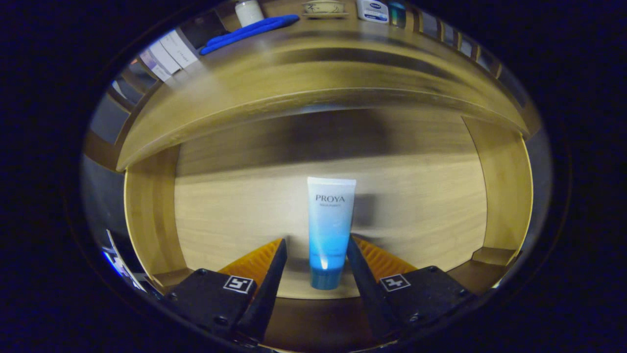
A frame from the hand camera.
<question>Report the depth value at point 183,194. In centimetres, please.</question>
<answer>Approx. 17.4cm</answer>
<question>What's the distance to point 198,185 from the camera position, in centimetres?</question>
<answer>Approx. 17.5cm</answer>
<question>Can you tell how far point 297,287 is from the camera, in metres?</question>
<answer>Approx. 0.146m</answer>
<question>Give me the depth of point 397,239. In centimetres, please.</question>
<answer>Approx. 14.4cm</answer>
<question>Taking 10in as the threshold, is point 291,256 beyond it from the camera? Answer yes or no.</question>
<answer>No</answer>
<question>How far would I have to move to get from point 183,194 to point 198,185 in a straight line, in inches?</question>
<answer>Approx. 1.7in</answer>
